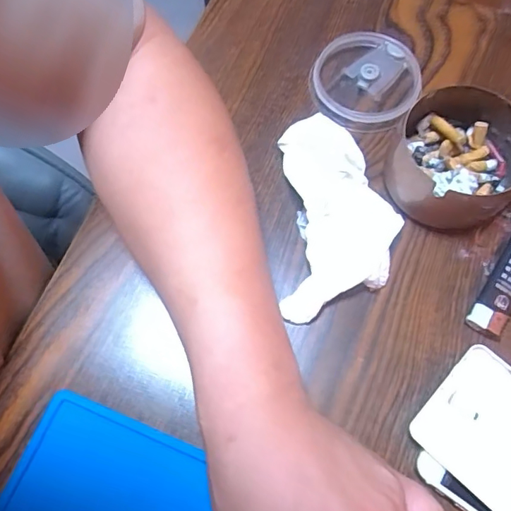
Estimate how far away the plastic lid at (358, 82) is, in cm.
38.3
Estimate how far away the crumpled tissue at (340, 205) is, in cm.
34.2
